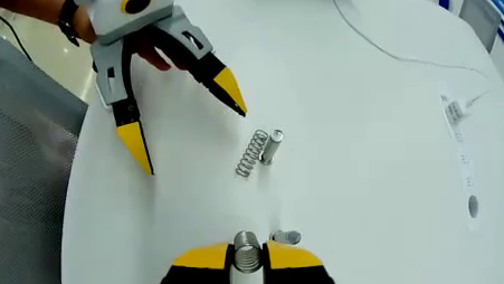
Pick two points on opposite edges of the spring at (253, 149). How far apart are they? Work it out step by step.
True size ≈ 5.4 cm
Edges: (241, 175), (263, 132)
Apparent size = sqrt((263 - 241)^2 + (175 - 132)^2) = 48 px
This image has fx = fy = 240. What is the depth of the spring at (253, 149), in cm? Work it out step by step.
Depth = focal length * true size / apparent size = 240 * 5.4 / 48 = 27.0 cm
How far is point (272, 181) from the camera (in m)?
0.242
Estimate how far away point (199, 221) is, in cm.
21.6
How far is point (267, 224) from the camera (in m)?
0.222
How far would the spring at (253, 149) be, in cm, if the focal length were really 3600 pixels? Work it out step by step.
Depth = focal length * true size / apparent size = 3600 * 5.4 / 48 = 405.0 cm
